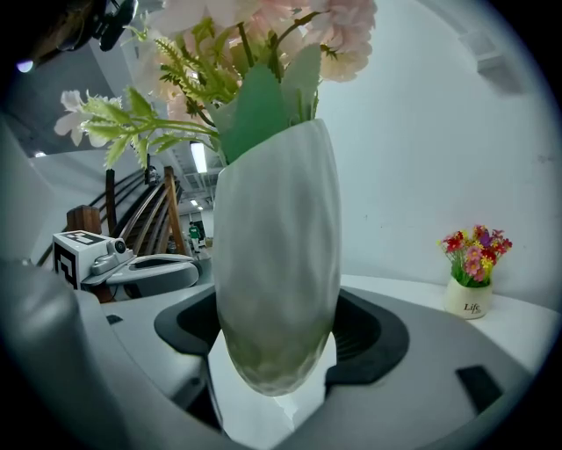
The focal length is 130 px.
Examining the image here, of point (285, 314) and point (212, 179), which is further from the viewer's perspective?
point (212, 179)

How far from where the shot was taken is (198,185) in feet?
11.433

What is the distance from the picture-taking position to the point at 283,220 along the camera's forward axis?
0.072 metres

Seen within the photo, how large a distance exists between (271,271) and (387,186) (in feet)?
1.491

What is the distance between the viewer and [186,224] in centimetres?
321.0

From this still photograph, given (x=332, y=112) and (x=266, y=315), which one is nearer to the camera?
(x=266, y=315)

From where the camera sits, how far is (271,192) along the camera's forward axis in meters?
0.071

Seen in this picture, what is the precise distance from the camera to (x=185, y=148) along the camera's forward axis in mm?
2108

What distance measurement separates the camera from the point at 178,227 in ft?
7.283

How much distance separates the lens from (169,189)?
6.897ft

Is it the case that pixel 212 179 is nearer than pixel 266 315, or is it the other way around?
pixel 266 315

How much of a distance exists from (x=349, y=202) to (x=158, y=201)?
230.3 centimetres

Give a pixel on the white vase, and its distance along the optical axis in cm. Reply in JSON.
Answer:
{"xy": [277, 256], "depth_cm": 7.1}

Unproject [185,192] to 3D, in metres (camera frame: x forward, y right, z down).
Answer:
(3.195, -2.622, -0.868)

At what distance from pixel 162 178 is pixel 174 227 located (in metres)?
1.062

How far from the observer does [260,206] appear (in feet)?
0.235

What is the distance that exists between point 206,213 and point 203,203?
505 millimetres

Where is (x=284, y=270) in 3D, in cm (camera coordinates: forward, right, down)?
(7.1, 0.3, 2.6)
